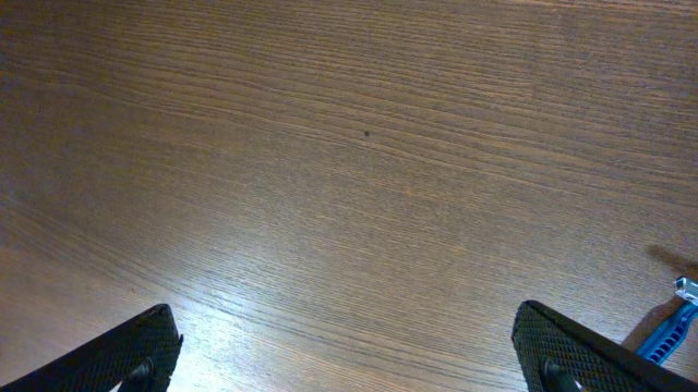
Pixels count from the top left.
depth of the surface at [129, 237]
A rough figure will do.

33 cm.

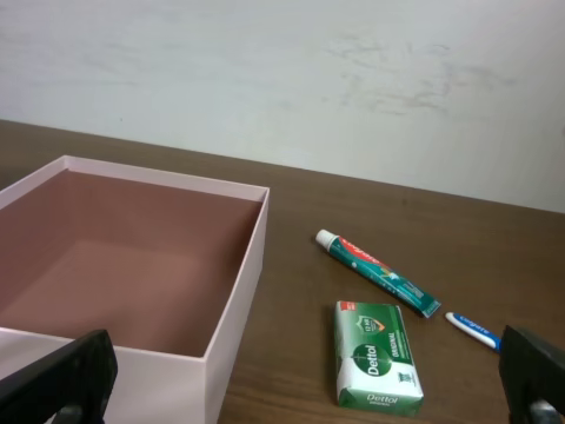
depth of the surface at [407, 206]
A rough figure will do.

55 cm.

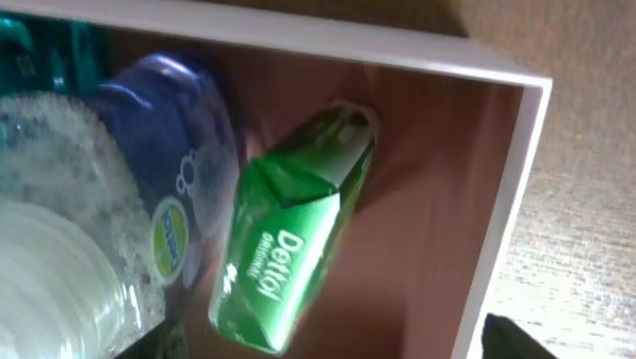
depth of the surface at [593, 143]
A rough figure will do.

19 cm.

